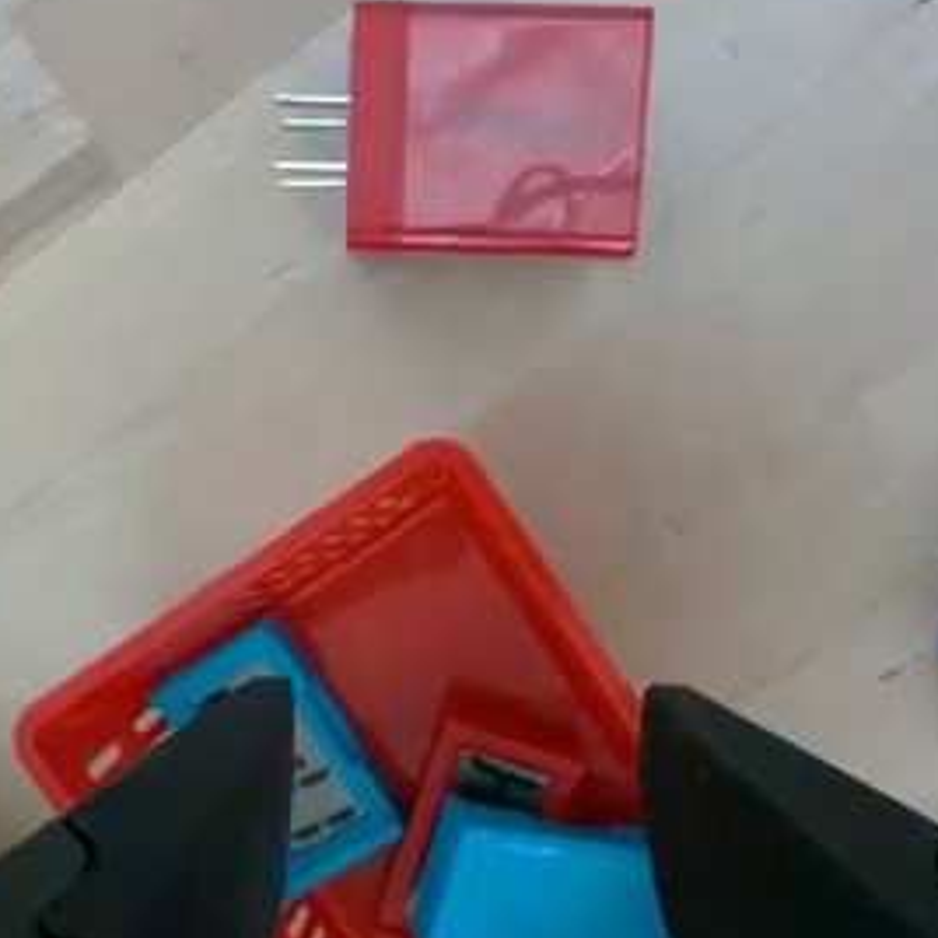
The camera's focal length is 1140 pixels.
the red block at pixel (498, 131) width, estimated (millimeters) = 44
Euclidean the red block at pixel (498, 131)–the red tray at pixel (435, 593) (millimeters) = 112
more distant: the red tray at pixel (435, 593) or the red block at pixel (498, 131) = red tray
